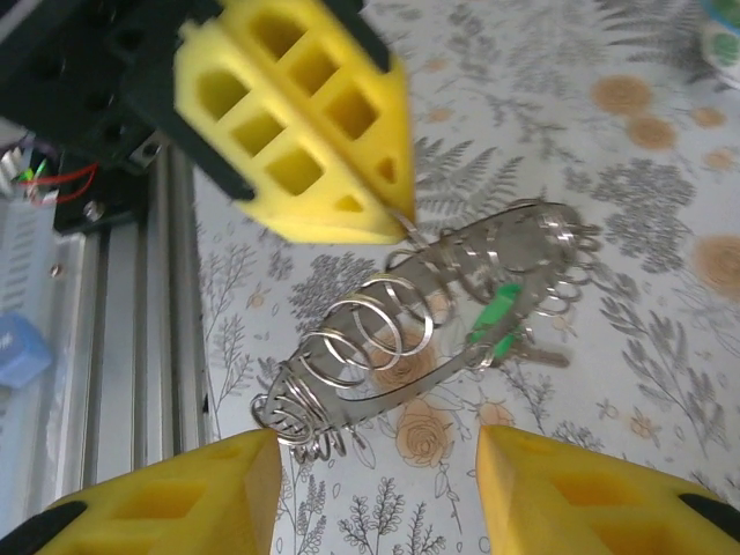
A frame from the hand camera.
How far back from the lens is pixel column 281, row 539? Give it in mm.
220 mm
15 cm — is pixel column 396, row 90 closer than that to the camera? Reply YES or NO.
YES
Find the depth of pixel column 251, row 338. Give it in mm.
275 mm
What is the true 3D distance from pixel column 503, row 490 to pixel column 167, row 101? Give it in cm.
10.5 cm
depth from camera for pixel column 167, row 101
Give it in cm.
10.0 cm
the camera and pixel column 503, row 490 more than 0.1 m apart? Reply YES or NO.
NO
